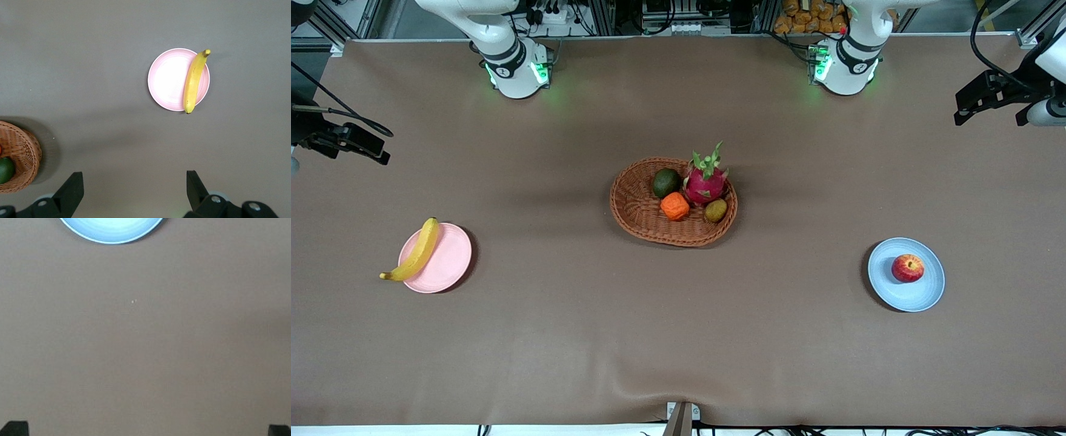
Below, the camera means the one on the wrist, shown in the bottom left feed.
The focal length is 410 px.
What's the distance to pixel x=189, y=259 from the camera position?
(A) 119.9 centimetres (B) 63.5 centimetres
(B)
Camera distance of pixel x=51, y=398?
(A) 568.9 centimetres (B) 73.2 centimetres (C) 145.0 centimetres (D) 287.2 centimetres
(B)
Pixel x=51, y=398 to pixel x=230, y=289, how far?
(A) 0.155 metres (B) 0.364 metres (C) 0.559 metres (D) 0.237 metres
(B)
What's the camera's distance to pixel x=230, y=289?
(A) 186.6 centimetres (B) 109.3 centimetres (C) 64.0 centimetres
(C)
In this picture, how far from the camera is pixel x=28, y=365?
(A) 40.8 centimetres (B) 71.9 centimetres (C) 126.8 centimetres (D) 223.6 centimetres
(B)
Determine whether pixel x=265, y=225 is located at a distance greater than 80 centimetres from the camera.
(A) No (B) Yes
(A)
